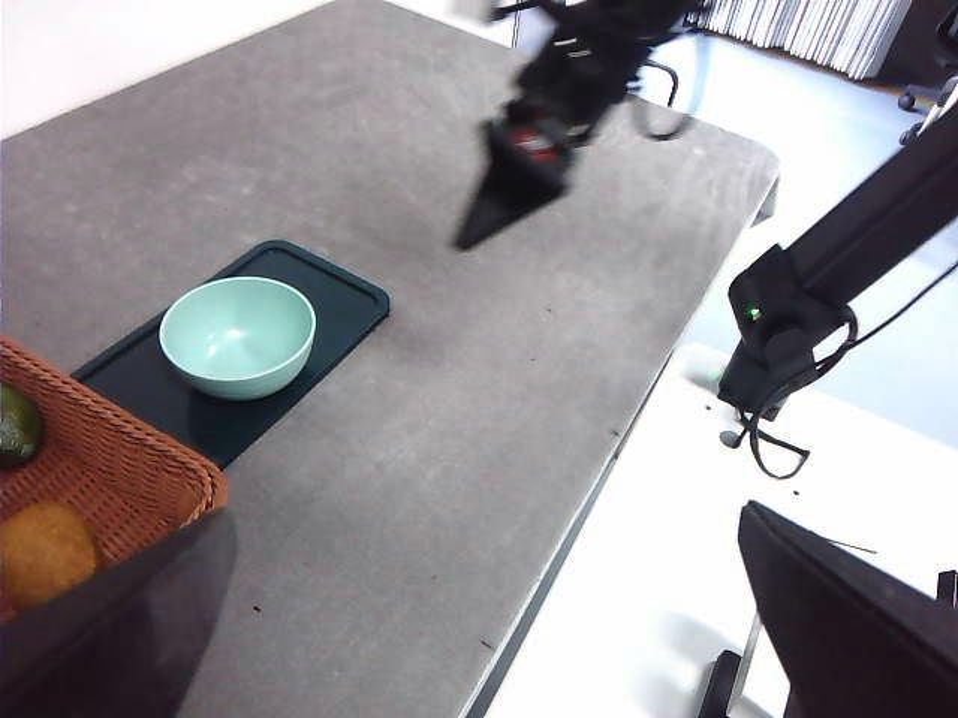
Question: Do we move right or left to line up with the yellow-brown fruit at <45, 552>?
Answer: left

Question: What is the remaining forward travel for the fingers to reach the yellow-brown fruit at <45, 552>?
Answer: 24.3 centimetres

